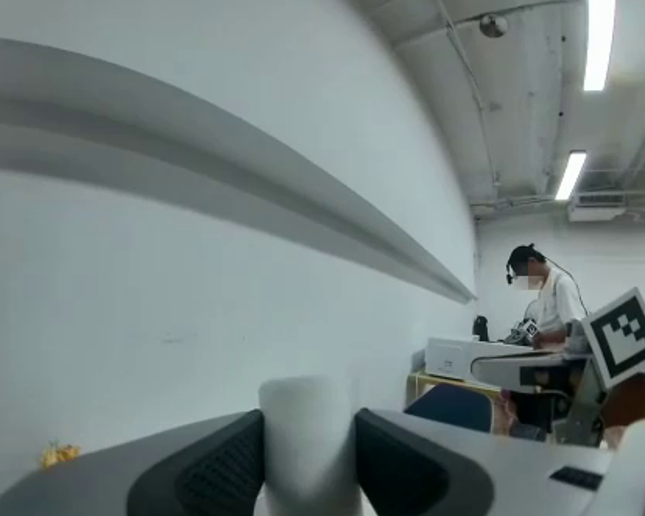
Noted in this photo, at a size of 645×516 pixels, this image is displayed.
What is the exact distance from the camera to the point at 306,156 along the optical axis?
1.784 ft

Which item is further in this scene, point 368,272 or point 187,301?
point 368,272

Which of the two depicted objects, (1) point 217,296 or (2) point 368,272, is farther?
(2) point 368,272

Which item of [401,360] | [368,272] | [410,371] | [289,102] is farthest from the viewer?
[410,371]

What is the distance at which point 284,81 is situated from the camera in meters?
0.517

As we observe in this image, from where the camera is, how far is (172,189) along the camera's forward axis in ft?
1.449

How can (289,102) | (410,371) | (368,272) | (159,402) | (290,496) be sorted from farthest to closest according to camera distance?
(410,371), (368,272), (289,102), (159,402), (290,496)

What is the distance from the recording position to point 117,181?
356 millimetres

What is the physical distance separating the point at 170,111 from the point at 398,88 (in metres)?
1.398

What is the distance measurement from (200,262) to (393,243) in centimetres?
95.4

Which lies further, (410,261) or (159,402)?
(410,261)

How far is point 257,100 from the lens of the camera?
17.61 inches

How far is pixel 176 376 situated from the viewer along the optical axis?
39.5cm

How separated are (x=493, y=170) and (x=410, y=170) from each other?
2597mm

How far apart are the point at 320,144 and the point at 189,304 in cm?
50.0

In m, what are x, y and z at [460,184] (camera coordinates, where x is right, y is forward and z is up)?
(1.824, 2.946, 1.012)

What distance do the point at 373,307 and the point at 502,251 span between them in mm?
4105

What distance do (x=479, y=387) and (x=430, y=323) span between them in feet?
2.364

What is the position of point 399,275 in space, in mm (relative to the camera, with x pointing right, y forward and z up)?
(437, 1311, -90)

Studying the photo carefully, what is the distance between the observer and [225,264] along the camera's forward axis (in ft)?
1.717

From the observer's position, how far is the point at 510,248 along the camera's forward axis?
12.245ft

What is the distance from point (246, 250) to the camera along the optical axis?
0.575 metres

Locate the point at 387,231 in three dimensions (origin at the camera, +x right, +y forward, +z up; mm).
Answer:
(279, 1022, 118)
